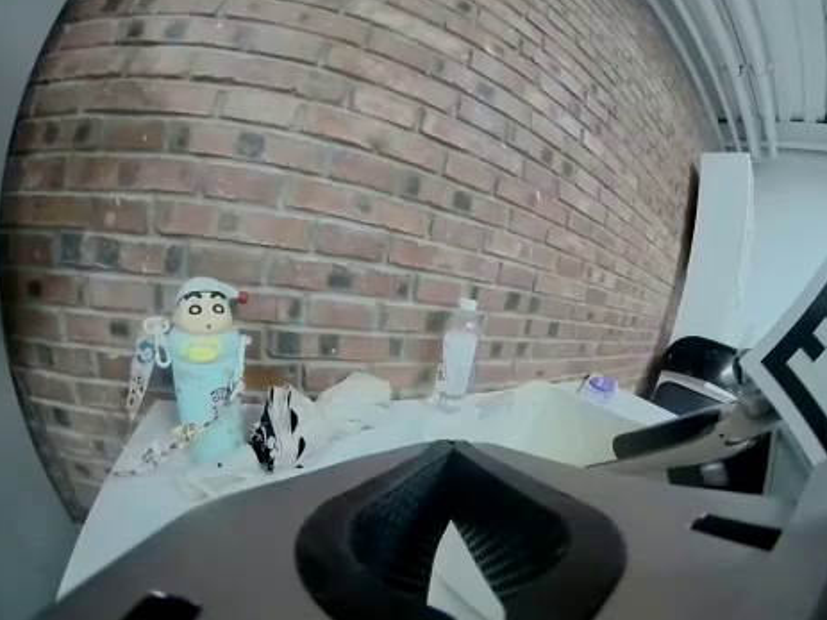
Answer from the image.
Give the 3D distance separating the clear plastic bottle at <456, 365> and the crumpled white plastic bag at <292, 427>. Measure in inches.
11.6 in
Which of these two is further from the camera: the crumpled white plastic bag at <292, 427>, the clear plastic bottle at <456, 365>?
the clear plastic bottle
